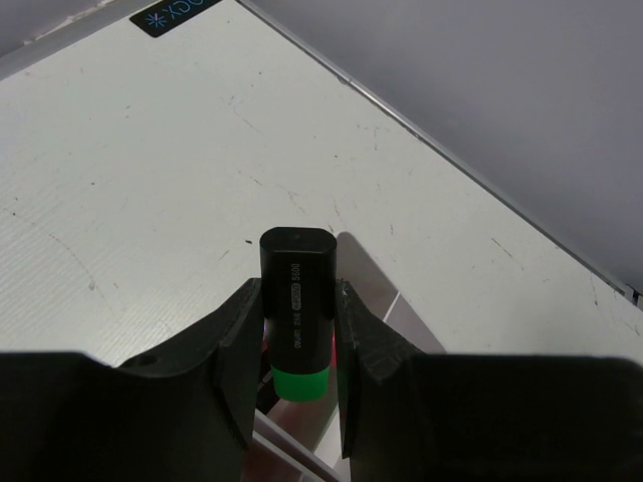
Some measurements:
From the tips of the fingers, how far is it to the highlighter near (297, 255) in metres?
roughly 0.029 m
